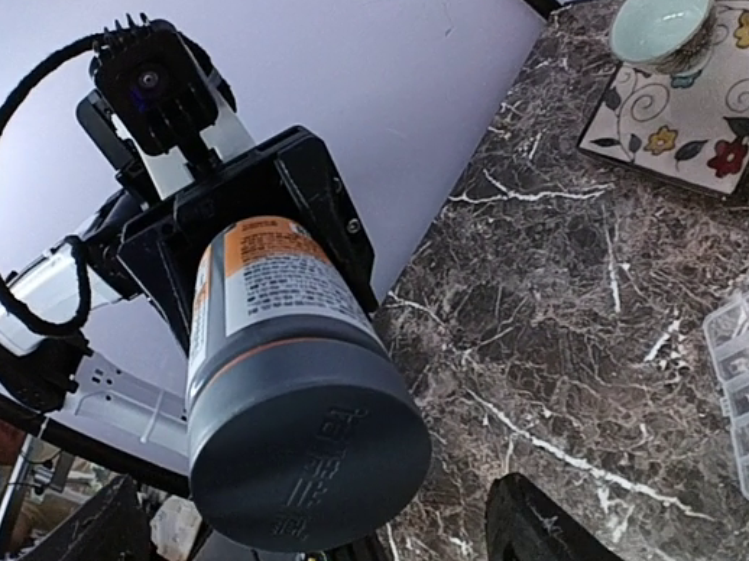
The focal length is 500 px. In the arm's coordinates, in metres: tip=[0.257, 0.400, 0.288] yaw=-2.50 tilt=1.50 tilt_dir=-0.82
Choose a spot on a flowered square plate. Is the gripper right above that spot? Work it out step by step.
Flowered square plate: at (691, 129)
Going straight down, the gripper lands at: (317, 505)
Error right in the picture ≈ 0.182 m
Error up in the picture ≈ 0.289 m
Picture right, in the arm's axes = (cos(yaw), sin(yaw)) = (cos(-2.50), sin(-2.50)) = (-0.801, -0.598)
Picture up, in the arm's axes = (-sin(yaw), cos(yaw)) = (0.598, -0.801)
Move = error right × picture right + error up × picture up = 0.182 × (-0.801, -0.598) + 0.289 × (0.598, -0.801) = (0.027, -0.340) m
Target = tip + move = (0.257, 0.400) + (0.027, -0.340) = (0.284, 0.060) m
Distance to move = √(0.027² + (-0.340)²) = 0.341 m
Lined up (within 0.02 m)? 0.341 ≥ 0.02, so no
